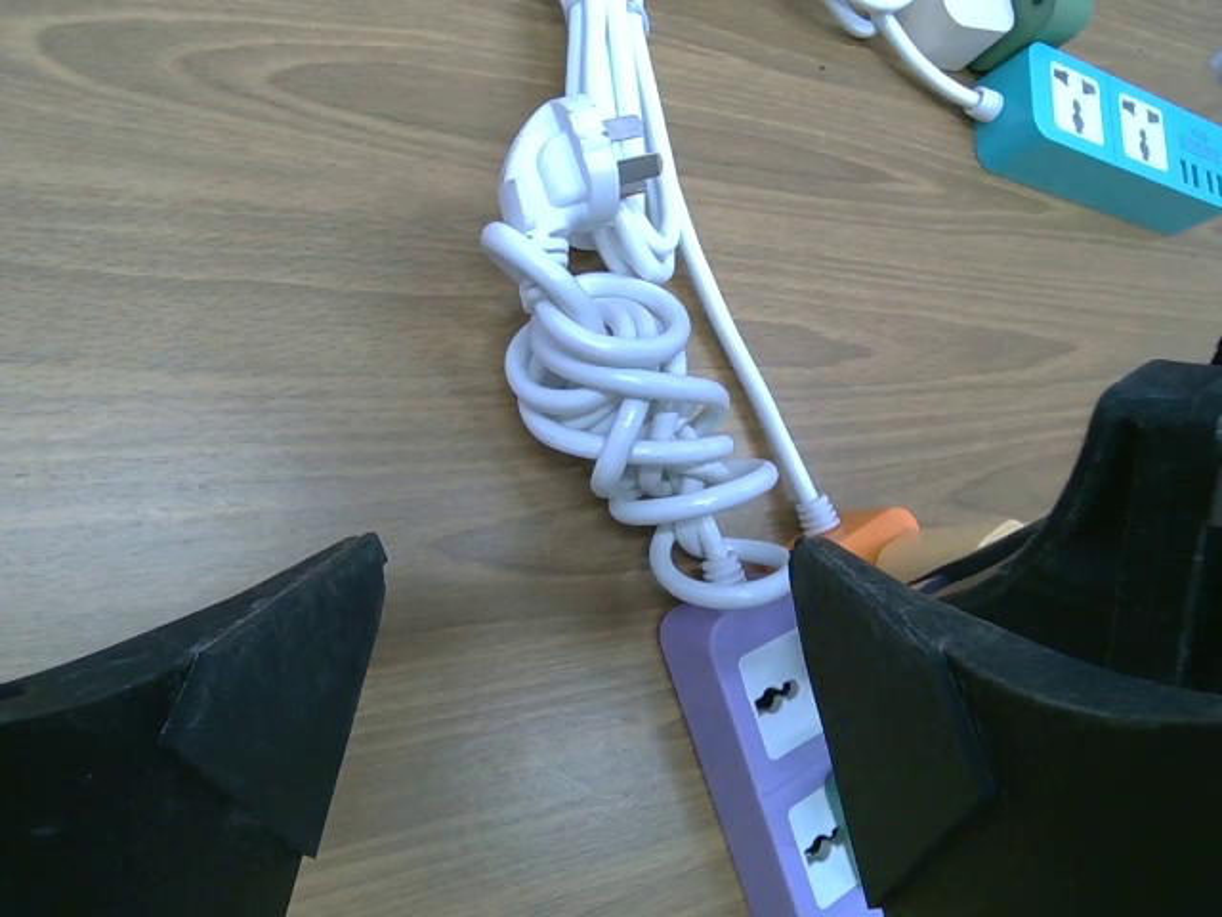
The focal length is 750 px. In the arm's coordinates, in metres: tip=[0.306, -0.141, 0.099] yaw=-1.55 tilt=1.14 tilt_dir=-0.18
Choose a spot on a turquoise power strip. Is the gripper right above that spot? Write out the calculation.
Turquoise power strip: at (1079, 134)
Spot straight below the gripper: (478, 578)
Gap right in the picture ~ 0.262 m
Gap up in the picture ~ 0.207 m
Picture right, in the arm's axes = (cos(yaw), sin(yaw)) = (cos(-1.55), sin(-1.55)) = (0.021, -1.000)
Picture up, in the arm's axes = (-sin(yaw), cos(yaw)) = (1.000, 0.021)
Move = gap right * picture right + gap up * picture up = 0.262 * (0.021, -1.000) + 0.207 * (1.000, 0.021) = (0.213, -0.258) m
Goal = tip + move = (0.306, -0.141) + (0.213, -0.258) = (0.519, -0.399) m
Distance to move = sqrt(0.213**2 + (-0.258)**2) = 0.335 m
Lined up (within 0.02 m)? 0.335 >= 0.02, so no
